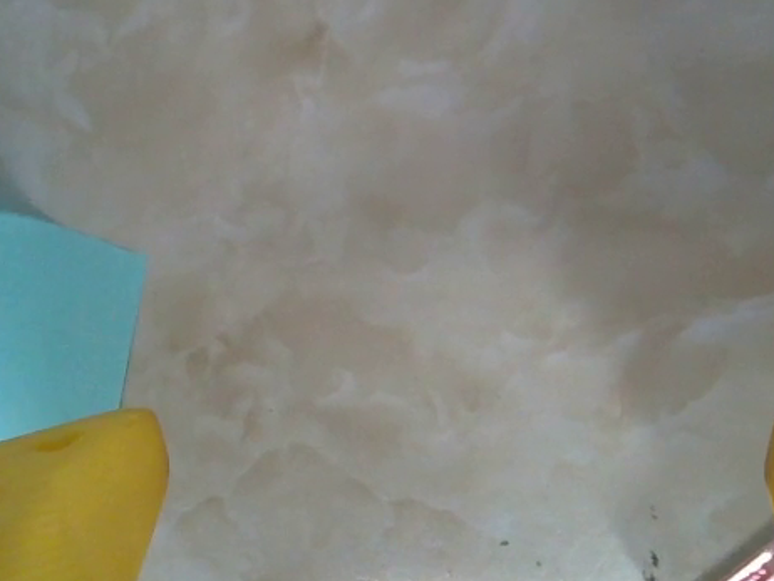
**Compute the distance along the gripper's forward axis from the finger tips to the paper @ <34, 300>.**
102 mm

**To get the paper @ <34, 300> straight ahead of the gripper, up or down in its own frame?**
down

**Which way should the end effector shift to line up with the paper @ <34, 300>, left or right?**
left

